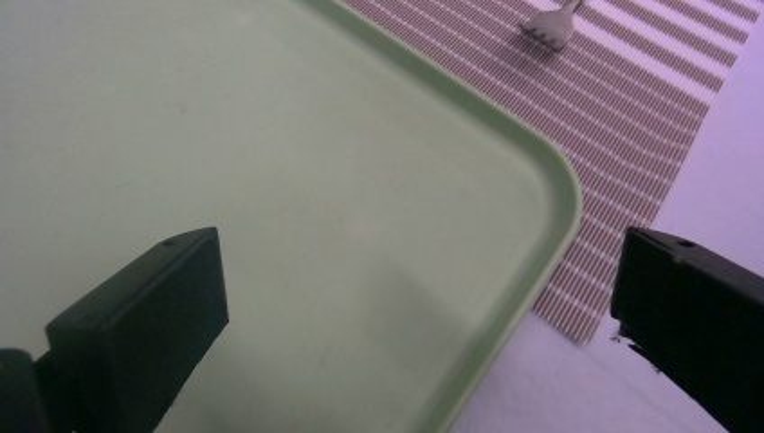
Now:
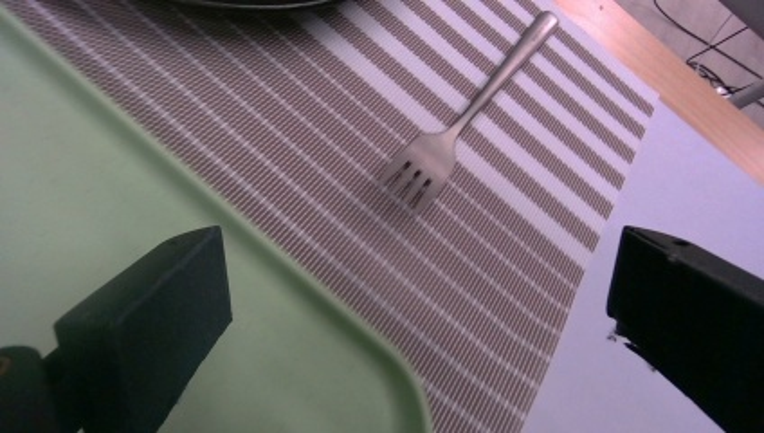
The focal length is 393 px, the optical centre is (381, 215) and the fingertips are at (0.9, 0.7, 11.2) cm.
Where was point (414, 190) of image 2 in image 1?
[541, 50]
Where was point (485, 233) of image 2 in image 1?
[607, 79]
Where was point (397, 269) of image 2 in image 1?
[534, 103]
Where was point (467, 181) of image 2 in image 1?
[586, 43]
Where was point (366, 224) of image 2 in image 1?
[506, 73]
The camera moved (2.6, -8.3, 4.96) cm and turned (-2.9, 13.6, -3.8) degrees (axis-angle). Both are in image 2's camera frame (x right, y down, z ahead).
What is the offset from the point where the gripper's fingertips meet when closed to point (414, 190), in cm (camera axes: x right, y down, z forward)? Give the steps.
Same point in image 1: (541, 50)
Lens distortion: small
Without the rotation = (541, 50) rotated by (2.9, -13.6, 3.8) degrees = (453, 46)
Disparity in y = 46 - 190 = -144 px
Pixels from centre = 46 - 215 = -169 px
Depth = (focal length * move down - pixels from centre * move ahead) / disparity = (393 * (-8.3) - (-169) * 4.96) / (-144) = (-3261.9 - (-838.24)) / (-144) = -2423.66 / (-144) = 16.8 cm
Right of the camera = (x - centre x) * depth / focal length = (414 - 381) * 16.8 / 393 = 1.4 cm
Down from the camera = (y - centre y) * depth / focal length = (190 - 215) * 16.8 / 393 = -1.1 cm
From the fingertips = (right, down, depth) - fingertips = (1.4, -1.1, 16.8) - (0.9, 0.7, 11.2) = (0.5, -1.8, 5.6) cm
Is that point where the fingertips would close? no
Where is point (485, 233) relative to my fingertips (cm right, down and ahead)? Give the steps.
Same point in image 1: (607, 79)
Lens distortion: small
Without the rotation = (607, 79) rotated by (2.9, -13.6, 3.8) degrees = (507, 82)
Disparity in y = 82 - 233 = -151 px
Pixels from centre = 82 - 215 = -133 px
Depth = (focal length * move down - pixels from centre * move ahead) / disparity = (393 * (-8.3) - (-133) * 4.96) / (-151) = (-3261.9 - (-659.68)) / (-151) = -2602.22 / (-151) = 17.2 cm
Right of the camera = (x - centre x) * depth / focal length = (485 - 381) * 17.2 / 393 = 4.6 cm
Down from the camera = (y - centre y) * depth / focal length = (233 - 215) * 17.2 / 393 = 0.8 cm
From the fingertips = (right, down, depth) - fingertips = (4.6, 0.8, 17.2) - (0.9, 0.7, 11.2) = (3.7, 0.1, 6.0) cm
Is that point where the fingertips would close? no
